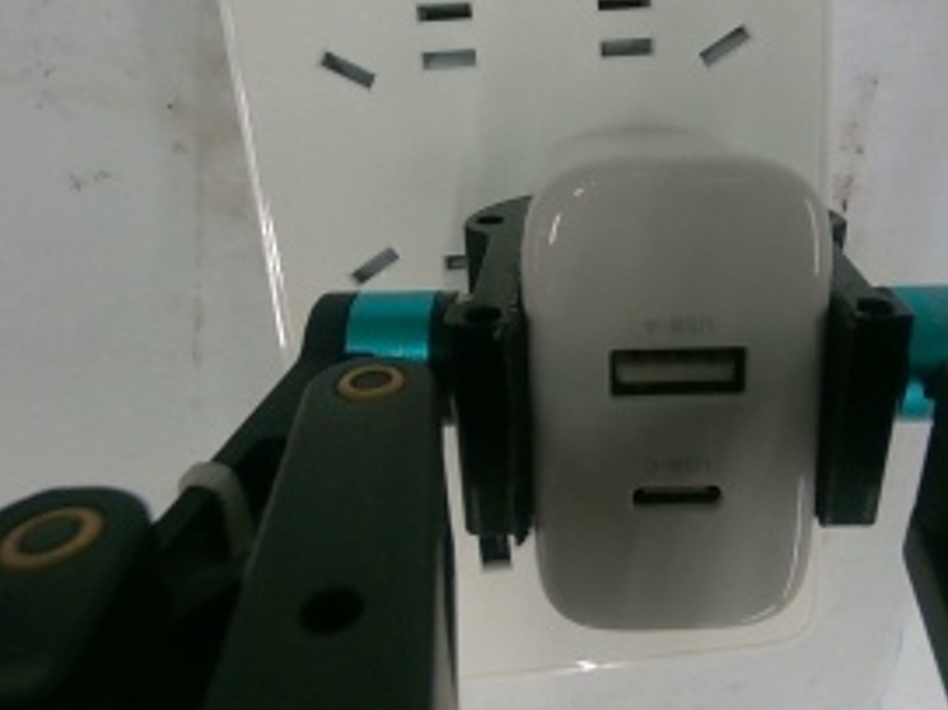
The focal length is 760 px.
width of the white USB charger at pixel column 669, row 410: 3.1 centimetres.
depth of the white USB charger at pixel column 669, row 410: 8.3 centimetres.
longest side of the white USB charger at pixel column 669, row 410: 5.4 centimetres.
the white power strip at pixel column 512, row 43 range from camera: 10.7 centimetres.
